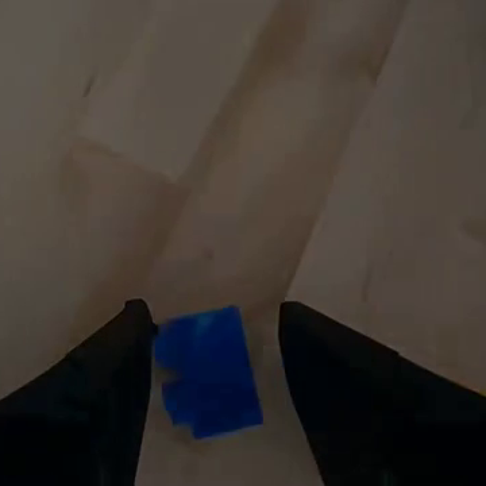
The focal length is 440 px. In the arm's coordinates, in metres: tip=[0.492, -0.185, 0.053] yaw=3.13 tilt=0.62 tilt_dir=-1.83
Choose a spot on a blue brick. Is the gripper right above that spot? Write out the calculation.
Blue brick: at (208, 371)
Where the gripper would land: (209, 326)
Error right in the image ≈ 0.000 m
Error up in the image ≈ -0.013 m
Image right, in the arm's axes = (cos(yaw), sin(yaw)) = (cos(3.13), sin(3.13)) = (-1.000, 0.012)
Image up, in the arm's axes = (-sin(yaw), cos(yaw)) = (-0.012, -1.000)
Move = error right × image right + error up × image up = 0.000 × (-1.000, 0.012) + (-0.013) × (-0.012, -1.000) = (0.000, 0.013) m
New position = tip + move = (0.492, -0.185) + (0.000, 0.013) = (0.492, -0.172) m
Length of the move = √(0.000² + 0.013²) = 0.013 m
Lined up (within 0.02 m)? 0.013 < 0.02, so yes
